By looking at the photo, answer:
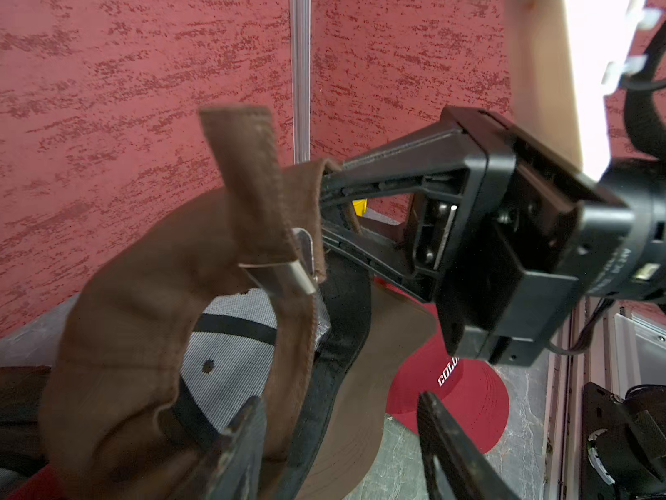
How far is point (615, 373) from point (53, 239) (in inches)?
35.20

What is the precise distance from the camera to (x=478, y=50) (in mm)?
471

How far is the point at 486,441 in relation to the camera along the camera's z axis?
0.359 m

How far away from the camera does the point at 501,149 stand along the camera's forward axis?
0.104 m

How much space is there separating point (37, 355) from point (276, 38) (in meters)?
0.663

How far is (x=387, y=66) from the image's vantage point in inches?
22.54

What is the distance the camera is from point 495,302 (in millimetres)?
102

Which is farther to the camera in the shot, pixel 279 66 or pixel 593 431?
pixel 279 66

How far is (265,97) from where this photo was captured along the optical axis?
2.105ft

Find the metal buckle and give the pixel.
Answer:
(304, 268)

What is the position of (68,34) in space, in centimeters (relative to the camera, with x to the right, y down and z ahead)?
(-32.4, -24.7, 35.1)

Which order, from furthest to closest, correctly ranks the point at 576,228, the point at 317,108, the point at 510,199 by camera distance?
1. the point at 317,108
2. the point at 510,199
3. the point at 576,228

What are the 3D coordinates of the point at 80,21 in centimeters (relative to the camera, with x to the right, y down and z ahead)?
(-31.1, -26.4, 35.4)

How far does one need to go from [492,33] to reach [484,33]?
1.3 centimetres

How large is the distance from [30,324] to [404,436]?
0.568 metres

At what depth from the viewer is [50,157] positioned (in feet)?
1.267

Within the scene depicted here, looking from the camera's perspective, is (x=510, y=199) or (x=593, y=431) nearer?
(x=510, y=199)

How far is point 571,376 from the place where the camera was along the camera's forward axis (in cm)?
44.0
